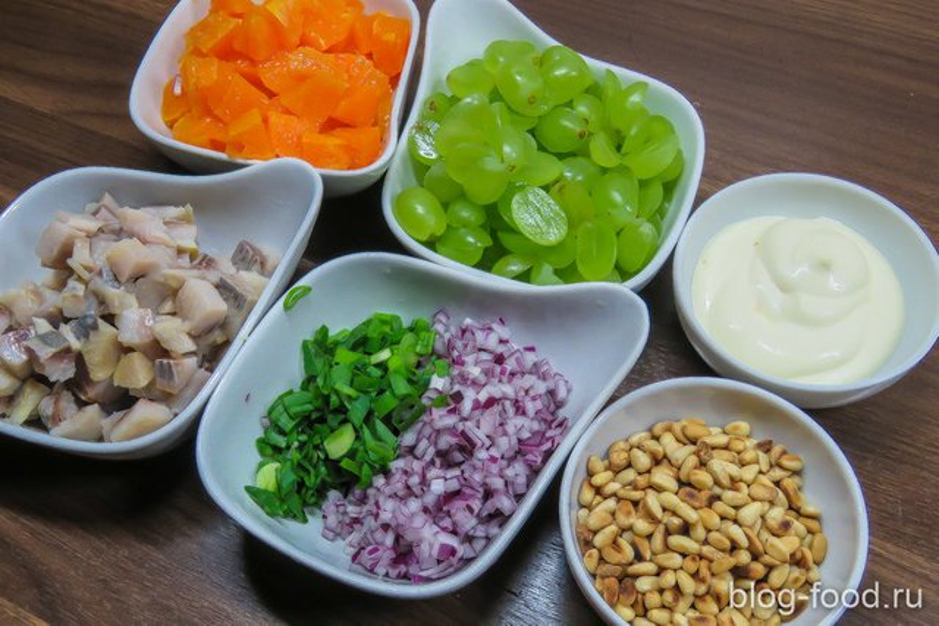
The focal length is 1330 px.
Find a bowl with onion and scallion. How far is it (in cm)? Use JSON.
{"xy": [408, 417], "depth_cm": 47.4}
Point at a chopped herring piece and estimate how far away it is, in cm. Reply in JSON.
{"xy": [138, 421], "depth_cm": 45.7}
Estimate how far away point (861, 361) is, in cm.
48.9
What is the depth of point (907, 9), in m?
0.607
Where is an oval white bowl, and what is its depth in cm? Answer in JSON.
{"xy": [411, 289], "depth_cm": 50.8}
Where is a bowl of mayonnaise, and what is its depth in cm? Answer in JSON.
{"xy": [806, 288], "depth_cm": 49.5}
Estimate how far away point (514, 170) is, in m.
0.499
